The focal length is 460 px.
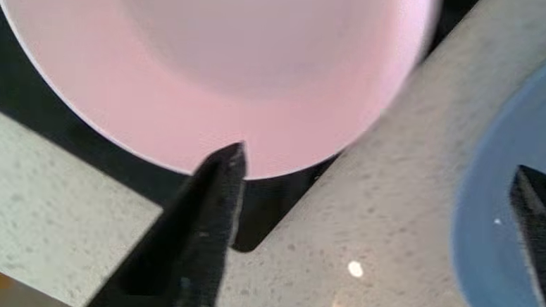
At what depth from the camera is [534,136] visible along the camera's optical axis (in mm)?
185

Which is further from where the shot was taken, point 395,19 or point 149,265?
point 395,19

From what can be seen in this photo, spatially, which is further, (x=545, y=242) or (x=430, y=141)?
(x=430, y=141)

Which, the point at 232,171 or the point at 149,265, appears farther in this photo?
the point at 232,171

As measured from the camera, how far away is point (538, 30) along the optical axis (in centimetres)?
17.4

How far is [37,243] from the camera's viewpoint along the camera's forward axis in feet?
0.812

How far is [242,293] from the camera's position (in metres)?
0.250

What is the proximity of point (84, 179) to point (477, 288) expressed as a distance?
0.194 m

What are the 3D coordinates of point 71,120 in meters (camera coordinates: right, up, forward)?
(-0.085, 0.013, 0.210)

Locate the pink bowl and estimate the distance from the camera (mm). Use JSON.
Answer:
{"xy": [215, 34], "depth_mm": 185}

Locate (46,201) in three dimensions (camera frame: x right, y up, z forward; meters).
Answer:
(-0.107, -0.024, 0.234)

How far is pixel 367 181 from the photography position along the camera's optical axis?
0.693 ft

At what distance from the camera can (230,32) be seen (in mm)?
185

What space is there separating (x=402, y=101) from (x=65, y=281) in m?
0.201

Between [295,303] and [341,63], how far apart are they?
0.456 ft

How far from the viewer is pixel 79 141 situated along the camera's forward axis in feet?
0.702

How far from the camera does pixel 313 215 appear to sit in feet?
0.731

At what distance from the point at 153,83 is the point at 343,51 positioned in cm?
7.4
